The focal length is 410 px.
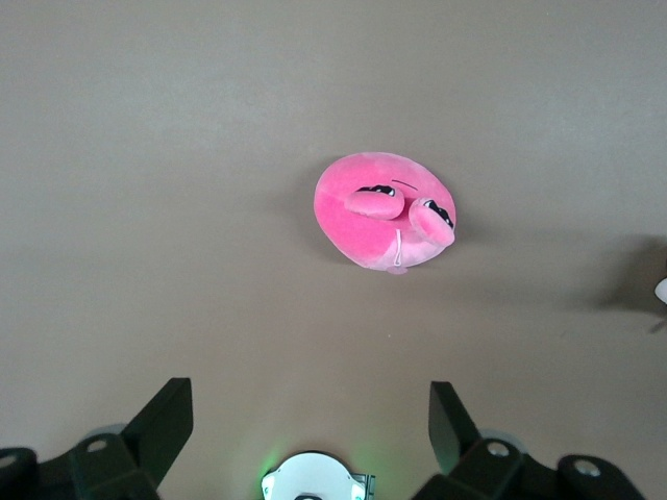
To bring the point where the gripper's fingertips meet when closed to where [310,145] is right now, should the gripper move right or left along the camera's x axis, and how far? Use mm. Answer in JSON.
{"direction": "left", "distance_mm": 28}

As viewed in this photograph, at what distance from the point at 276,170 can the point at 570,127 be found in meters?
0.415

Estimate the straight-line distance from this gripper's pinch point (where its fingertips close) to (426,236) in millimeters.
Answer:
291

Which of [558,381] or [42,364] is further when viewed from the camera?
[42,364]

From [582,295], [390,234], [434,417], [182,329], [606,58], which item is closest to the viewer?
[434,417]

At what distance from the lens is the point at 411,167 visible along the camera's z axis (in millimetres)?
502

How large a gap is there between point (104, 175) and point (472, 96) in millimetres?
552

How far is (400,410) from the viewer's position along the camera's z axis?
2.193 feet

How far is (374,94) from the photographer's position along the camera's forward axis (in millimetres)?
559

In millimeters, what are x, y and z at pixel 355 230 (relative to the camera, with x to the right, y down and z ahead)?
(23, -28, 480)

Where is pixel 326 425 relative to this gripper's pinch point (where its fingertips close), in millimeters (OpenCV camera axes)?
(-7, 229, 521)

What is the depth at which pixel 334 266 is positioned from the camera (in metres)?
0.620

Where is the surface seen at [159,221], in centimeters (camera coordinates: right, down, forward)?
(-27.3, -5.1, 62.3)

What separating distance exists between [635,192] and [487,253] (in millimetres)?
219

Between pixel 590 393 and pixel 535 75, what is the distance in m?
0.493

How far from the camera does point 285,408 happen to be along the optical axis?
26.90 inches

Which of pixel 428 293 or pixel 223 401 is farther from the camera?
pixel 223 401

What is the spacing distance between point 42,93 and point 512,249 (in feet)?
2.398

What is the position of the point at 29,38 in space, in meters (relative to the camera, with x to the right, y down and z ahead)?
(-0.438, -0.309, 0.574)

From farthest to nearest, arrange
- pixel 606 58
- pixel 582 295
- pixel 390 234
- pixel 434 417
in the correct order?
pixel 582 295
pixel 606 58
pixel 390 234
pixel 434 417

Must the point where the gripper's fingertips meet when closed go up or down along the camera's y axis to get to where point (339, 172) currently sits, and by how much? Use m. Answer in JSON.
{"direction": "up", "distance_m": 0.162}

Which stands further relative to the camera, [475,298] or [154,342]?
[154,342]

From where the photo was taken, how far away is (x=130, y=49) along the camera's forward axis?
0.568 meters

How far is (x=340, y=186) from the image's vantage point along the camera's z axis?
484 mm

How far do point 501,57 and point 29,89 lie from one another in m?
0.676

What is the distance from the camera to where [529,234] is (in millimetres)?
589

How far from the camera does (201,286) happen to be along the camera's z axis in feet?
2.109
